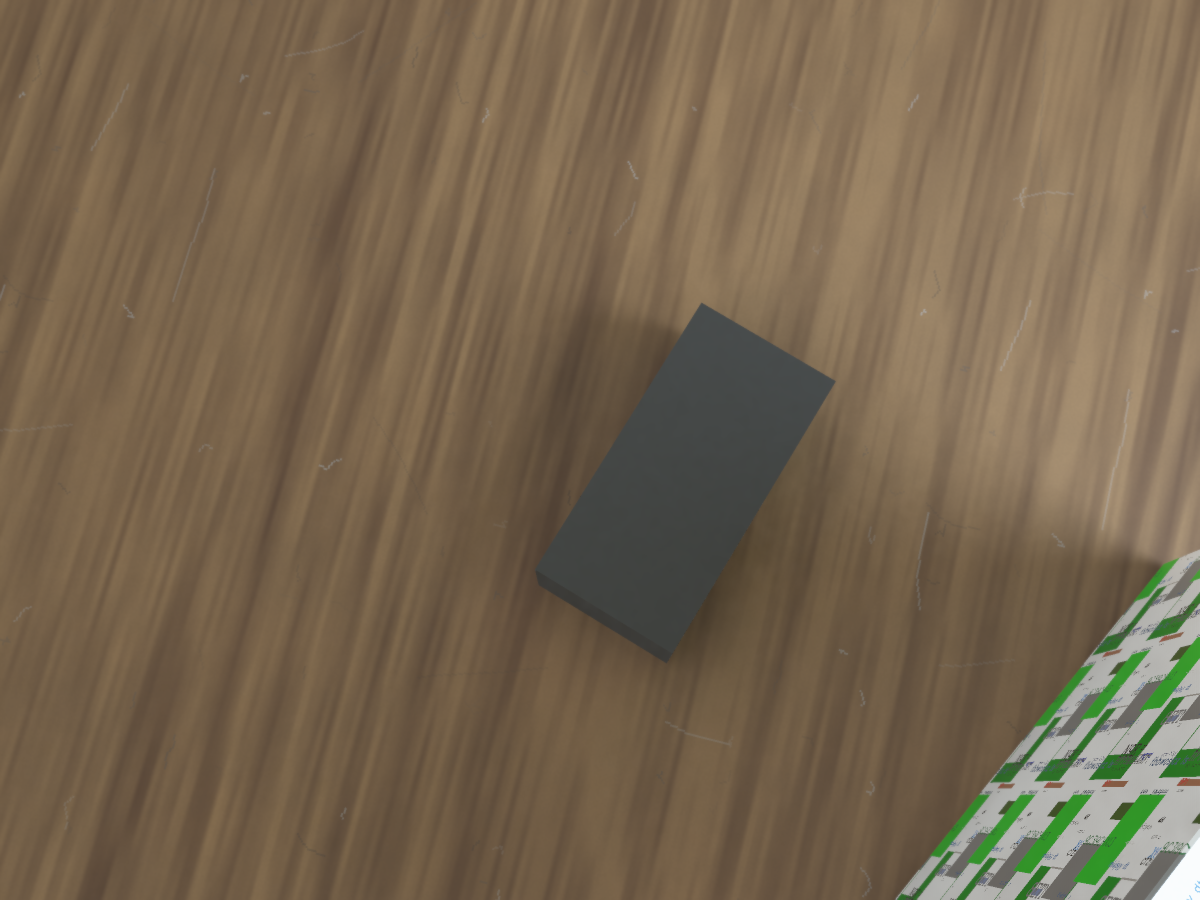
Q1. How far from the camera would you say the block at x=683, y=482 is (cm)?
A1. About 51.2 centimetres

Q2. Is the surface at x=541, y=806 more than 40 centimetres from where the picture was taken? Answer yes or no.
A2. Yes

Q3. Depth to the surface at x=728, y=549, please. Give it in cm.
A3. About 50.7 centimetres

